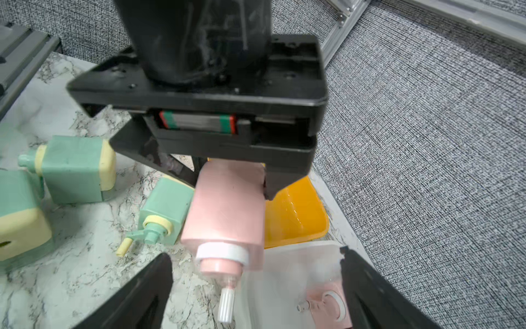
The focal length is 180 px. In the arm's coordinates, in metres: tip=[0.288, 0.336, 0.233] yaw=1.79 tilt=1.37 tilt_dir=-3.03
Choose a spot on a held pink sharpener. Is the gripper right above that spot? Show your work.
Held pink sharpener: pixel (227, 205)
Where the gripper would land: (248, 272)
Gap right in the image ≈ -0.021 m
Gap up in the image ≈ 0.027 m
Image right, in the arm's axes = (cos(yaw), sin(yaw)) = (cos(1.79), sin(1.79)) = (-0.217, 0.976)
Image up, in the arm's axes = (-sin(yaw), cos(yaw)) = (-0.976, -0.217)
Move = gap right × image right + gap up × image up = -0.021 × (-0.217, 0.976) + 0.027 × (-0.976, -0.217) = (-0.022, -0.026) m
Target = tip + move = (0.288, 0.336) + (-0.022, -0.026) = (0.266, 0.310) m
Length of the move = √((-0.022)² + (-0.026)²) = 0.034 m
Lined up (within 0.02 m)? 0.034 ≥ 0.02, so no
